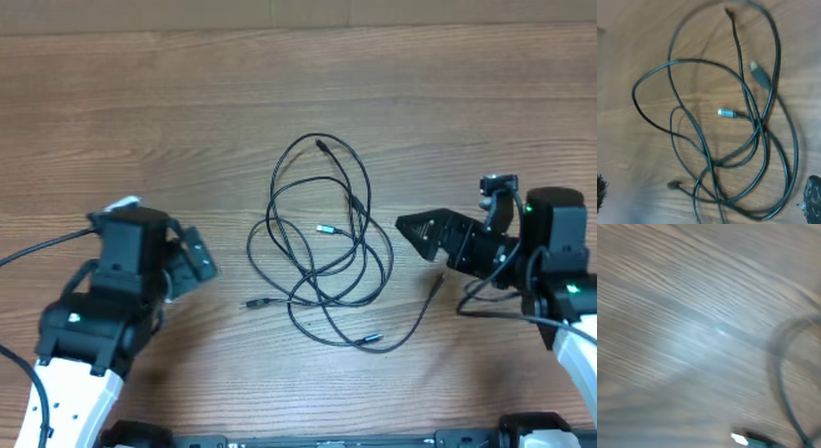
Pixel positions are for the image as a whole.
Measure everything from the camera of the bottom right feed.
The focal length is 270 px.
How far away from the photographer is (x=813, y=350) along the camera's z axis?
0.951ft

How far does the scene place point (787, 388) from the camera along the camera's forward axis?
0.924 feet

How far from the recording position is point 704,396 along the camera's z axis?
0.861ft

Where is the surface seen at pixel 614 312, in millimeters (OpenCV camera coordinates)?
(-88, -22, 248)

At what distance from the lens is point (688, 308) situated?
262mm

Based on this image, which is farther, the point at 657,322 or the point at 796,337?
the point at 796,337

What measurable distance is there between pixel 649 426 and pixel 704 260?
0.169 m

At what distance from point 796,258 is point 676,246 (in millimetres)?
132

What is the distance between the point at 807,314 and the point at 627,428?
0.216 m

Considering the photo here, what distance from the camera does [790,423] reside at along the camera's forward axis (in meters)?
0.281

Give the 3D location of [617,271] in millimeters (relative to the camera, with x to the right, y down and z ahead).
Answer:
(-86, -61, 249)

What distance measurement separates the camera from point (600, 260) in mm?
247

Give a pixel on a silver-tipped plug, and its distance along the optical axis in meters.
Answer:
(744, 438), 0.269 meters

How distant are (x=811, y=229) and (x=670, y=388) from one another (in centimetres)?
23.3

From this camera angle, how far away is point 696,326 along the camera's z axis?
26.3cm

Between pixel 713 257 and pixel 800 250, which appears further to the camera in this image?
pixel 800 250

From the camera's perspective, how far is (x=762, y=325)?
278 mm
